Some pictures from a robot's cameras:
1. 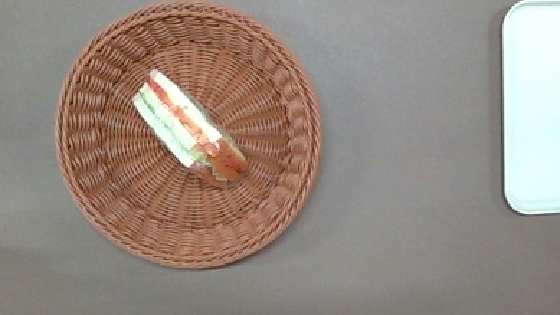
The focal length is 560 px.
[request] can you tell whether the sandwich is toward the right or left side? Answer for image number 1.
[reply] left
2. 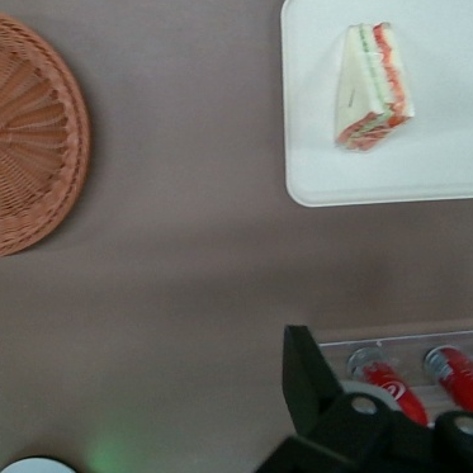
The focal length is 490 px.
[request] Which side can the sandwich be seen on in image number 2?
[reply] right
